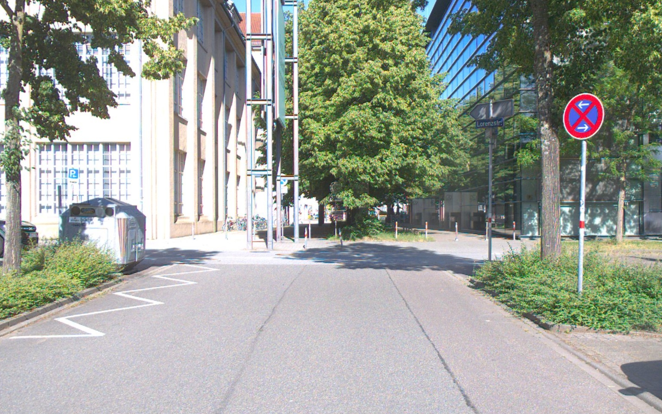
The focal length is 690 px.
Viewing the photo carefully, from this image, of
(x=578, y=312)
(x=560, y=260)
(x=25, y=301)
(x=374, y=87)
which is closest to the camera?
(x=578, y=312)

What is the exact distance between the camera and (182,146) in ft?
131

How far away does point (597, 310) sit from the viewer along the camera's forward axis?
28.9ft

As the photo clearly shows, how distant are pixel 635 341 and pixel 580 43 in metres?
5.87

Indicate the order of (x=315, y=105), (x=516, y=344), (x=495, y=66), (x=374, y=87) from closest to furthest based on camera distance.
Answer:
(x=516, y=344)
(x=495, y=66)
(x=374, y=87)
(x=315, y=105)

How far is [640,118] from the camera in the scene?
93.4 feet

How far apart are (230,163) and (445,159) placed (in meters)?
26.2

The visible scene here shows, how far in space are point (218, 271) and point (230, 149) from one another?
44.9m

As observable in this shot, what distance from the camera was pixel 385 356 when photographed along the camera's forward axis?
7348 millimetres

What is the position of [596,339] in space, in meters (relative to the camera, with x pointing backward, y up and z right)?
(-8.06, -1.50, 3.14)

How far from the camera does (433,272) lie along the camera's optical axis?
52.0 ft

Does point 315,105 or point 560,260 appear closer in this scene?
point 560,260

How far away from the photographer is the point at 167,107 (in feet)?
117

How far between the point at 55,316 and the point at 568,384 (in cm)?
773

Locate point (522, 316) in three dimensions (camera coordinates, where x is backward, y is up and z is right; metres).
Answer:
(-10.06, -1.53, 2.82)

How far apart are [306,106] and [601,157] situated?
1504 centimetres

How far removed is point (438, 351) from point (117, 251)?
9399 millimetres

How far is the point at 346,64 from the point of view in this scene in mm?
32464

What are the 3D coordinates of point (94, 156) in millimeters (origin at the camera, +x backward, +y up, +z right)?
(-35626, 2468, -11995)

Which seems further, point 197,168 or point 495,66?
point 197,168

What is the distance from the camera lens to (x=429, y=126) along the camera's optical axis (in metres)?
34.4

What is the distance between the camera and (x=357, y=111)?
31.0 meters
